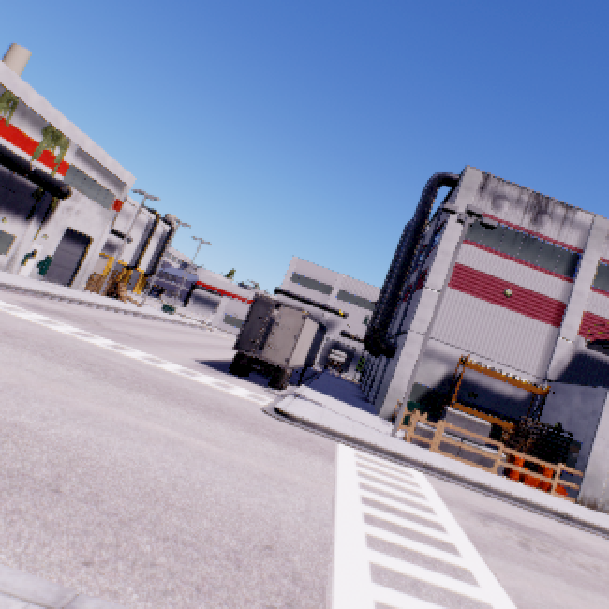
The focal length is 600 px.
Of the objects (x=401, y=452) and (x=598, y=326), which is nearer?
(x=401, y=452)

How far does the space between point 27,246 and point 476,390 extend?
32.5 meters

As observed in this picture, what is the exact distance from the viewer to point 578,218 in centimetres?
3247

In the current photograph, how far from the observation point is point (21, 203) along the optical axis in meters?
42.9

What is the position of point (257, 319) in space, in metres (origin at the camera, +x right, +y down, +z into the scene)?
(-1.94, 0.63, 28.98)

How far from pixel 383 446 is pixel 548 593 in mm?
9847

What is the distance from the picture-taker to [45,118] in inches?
1612

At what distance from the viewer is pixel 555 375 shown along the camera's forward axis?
3164cm

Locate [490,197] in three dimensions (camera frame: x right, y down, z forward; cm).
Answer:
(1080, -615, 3292)

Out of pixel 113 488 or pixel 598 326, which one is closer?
pixel 113 488

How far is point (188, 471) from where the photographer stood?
1044 centimetres

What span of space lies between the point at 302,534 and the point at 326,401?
69.5ft

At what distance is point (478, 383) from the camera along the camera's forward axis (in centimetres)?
3212

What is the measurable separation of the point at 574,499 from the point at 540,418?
7.76 metres

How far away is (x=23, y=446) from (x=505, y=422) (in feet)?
83.9

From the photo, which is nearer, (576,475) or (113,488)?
(113,488)

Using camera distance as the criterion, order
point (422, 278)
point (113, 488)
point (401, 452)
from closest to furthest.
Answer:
point (113, 488) → point (401, 452) → point (422, 278)

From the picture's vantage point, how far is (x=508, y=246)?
107 feet

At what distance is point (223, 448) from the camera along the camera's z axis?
13016mm

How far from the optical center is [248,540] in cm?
811

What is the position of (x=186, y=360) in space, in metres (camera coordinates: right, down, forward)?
(-5.08, 2.47, 28.93)

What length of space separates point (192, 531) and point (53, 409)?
4.88 m

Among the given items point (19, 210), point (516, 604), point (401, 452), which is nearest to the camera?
point (516, 604)
